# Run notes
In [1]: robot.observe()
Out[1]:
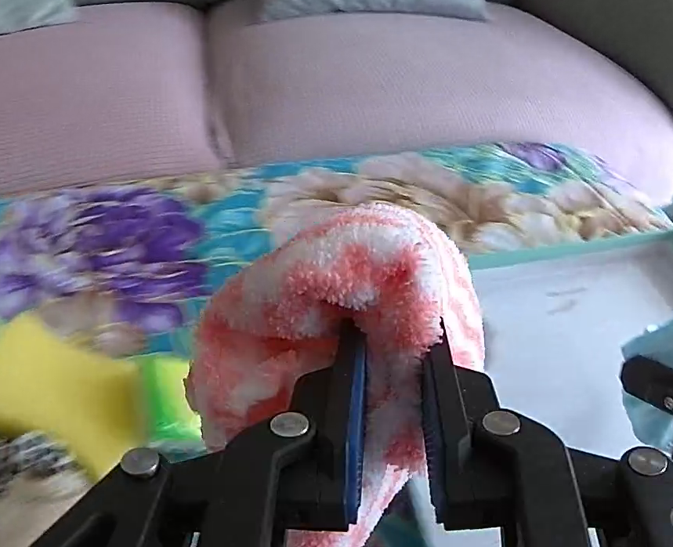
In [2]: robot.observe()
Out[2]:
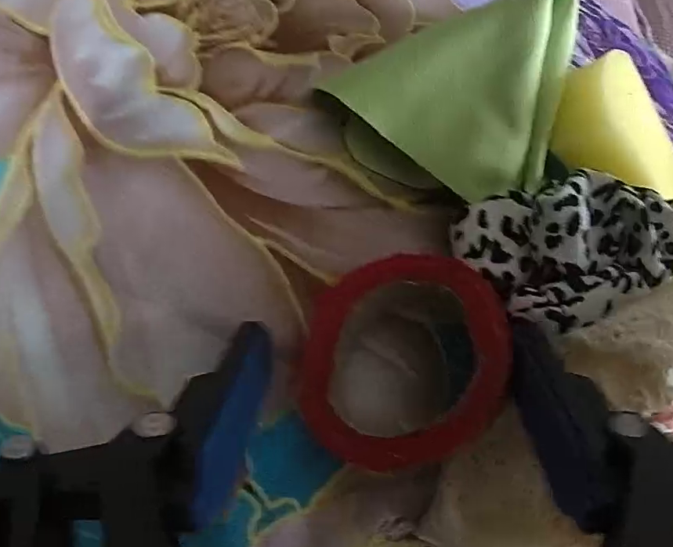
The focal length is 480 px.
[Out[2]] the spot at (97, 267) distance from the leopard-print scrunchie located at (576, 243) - 0.128 m.
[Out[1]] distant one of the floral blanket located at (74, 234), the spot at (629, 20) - The spot at (629, 20).
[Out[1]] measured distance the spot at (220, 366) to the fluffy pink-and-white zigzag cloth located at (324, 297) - 0.030 m.
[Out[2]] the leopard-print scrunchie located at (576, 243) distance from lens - 0.112 m.
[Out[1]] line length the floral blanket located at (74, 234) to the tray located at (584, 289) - 0.400 m.
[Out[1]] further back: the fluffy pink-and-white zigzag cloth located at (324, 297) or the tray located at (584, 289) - The tray.
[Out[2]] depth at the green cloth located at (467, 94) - 0.134 m.
